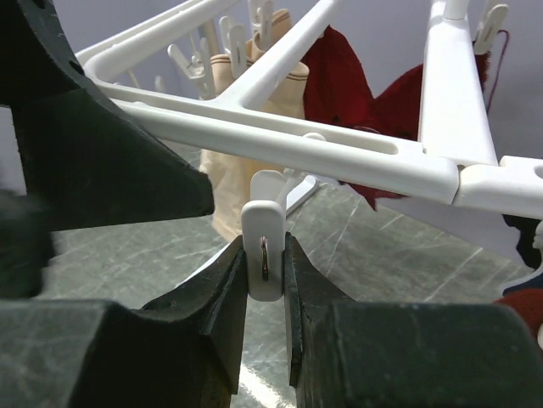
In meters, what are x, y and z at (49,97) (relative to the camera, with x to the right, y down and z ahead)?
(-0.080, -0.037, 0.116)

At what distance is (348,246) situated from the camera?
0.636 metres

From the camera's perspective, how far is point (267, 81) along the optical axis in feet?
0.518

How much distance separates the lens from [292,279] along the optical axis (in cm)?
9.5

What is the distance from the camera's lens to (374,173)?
0.111 m

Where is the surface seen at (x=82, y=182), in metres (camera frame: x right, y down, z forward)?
(-0.070, -0.007, 0.119)

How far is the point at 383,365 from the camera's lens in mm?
30

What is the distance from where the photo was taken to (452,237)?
624 mm

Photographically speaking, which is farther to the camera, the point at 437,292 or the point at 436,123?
the point at 437,292

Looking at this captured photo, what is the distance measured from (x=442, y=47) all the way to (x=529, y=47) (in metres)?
0.305

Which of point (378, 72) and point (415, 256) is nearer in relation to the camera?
point (378, 72)

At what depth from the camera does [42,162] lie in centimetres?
12.0

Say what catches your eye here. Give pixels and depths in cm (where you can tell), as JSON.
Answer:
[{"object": "hanger slat", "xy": [280, 140]}, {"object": "beige garment", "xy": [225, 182]}, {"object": "small white clip", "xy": [264, 223], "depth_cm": 11.5}, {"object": "maroon garment", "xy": [357, 82]}]

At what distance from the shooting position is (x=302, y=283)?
0.090m

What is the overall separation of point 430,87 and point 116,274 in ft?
2.149

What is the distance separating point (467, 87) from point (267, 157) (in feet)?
0.339

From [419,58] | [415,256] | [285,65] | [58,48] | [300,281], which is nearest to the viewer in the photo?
[300,281]

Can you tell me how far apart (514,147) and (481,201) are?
45.5 cm
